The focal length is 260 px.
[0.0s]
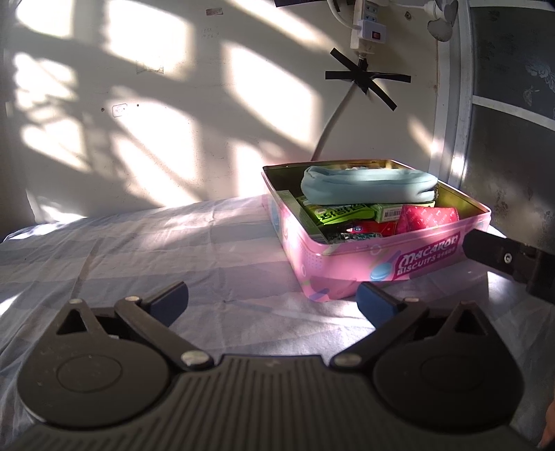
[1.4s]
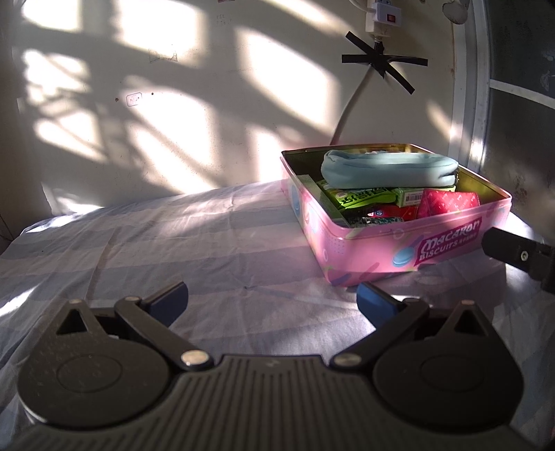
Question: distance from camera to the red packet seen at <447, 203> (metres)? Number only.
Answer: 0.306

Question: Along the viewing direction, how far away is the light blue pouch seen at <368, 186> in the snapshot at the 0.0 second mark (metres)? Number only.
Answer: 0.344

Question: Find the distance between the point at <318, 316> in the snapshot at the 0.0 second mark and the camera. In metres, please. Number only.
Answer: 0.248

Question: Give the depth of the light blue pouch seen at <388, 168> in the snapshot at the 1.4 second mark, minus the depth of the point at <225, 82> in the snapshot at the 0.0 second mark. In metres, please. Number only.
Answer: -0.111

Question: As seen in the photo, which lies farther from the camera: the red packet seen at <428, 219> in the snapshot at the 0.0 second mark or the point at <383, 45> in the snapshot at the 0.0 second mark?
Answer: point at <383, 45> in the snapshot at the 0.0 second mark

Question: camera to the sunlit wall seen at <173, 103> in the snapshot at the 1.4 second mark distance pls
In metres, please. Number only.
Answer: 0.437

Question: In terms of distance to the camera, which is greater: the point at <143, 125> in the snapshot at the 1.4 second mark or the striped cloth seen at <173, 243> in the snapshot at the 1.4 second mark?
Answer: point at <143, 125> in the snapshot at the 1.4 second mark

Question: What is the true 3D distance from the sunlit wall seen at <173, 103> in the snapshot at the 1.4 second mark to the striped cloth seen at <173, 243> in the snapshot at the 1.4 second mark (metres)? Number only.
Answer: 0.274

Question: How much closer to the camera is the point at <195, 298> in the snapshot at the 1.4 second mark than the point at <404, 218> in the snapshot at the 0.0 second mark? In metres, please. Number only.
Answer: 0.079

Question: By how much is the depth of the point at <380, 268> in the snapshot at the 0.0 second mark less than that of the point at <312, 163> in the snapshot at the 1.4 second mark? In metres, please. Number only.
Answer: 0.251

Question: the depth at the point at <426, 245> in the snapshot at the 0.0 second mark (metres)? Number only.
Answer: 0.260

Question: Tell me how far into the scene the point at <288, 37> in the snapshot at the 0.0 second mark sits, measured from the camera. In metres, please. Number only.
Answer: 0.414

